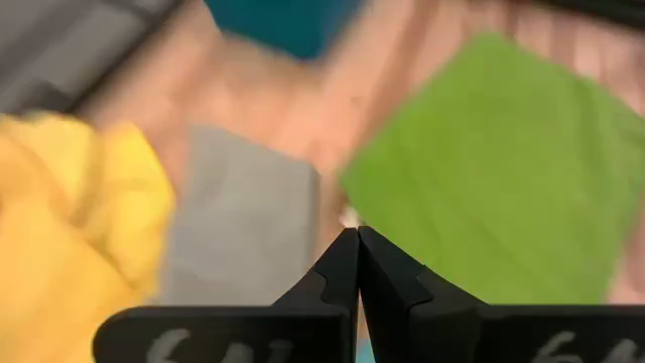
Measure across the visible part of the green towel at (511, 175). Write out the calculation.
Physical size: about 29.1 cm
Edge pixels: (404, 104), (621, 248)
Size in pixels = sqrt((621 - 404)^2 + (248 - 104)^2) = 260 px
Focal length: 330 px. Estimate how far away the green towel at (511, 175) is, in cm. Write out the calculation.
Distance = focal length * physical size / size in pixels = 330 * 29.1 / 260 = 36.9 cm
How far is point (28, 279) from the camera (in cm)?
28.4
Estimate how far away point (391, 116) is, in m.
0.417
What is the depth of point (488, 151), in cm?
40.0
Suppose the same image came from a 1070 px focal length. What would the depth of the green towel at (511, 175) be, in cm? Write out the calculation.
Distance = focal length * physical size / size in pixels = 1070 * 29.1 / 260 = 119.8 cm
